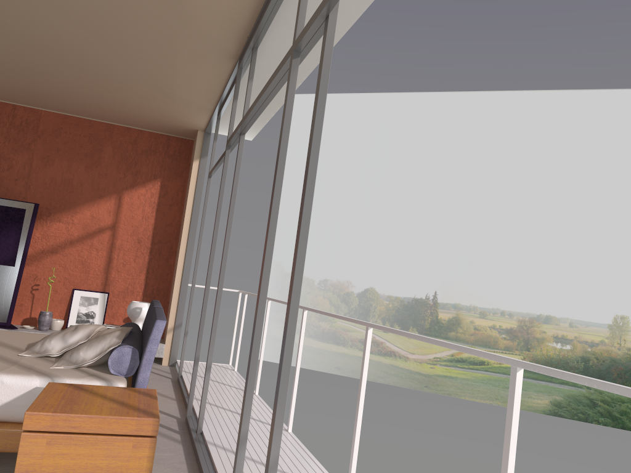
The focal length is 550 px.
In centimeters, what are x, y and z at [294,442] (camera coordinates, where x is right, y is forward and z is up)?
(-16, 412, -156)

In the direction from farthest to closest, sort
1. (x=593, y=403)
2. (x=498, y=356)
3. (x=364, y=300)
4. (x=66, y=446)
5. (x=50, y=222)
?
(x=364, y=300) > (x=593, y=403) > (x=50, y=222) > (x=66, y=446) > (x=498, y=356)

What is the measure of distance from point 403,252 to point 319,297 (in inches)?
169

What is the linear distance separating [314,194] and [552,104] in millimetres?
10664

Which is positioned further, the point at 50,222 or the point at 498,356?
the point at 50,222

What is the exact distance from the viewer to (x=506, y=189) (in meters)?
22.1

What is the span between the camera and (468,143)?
23.0 m

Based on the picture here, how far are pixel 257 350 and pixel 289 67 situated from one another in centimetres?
138

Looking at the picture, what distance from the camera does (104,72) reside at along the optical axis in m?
5.62

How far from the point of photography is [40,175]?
7.30m

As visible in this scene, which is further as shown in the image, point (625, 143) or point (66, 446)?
point (625, 143)

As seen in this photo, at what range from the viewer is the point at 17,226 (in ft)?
22.4

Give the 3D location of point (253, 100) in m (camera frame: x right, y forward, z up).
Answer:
(-0.67, 5.88, 1.47)

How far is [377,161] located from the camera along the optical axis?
2434 centimetres

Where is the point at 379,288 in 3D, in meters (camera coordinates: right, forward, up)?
(2.77, 23.51, -2.24)

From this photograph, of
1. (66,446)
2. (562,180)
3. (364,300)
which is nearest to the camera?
(66,446)

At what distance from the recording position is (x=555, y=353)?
20.7 metres

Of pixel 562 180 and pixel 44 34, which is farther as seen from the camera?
pixel 562 180

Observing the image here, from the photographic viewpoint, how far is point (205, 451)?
3706 millimetres

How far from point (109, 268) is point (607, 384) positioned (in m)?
6.98

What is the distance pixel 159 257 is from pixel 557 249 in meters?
17.7

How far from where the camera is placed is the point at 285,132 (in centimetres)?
263

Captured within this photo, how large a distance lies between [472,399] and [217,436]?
63.9 feet
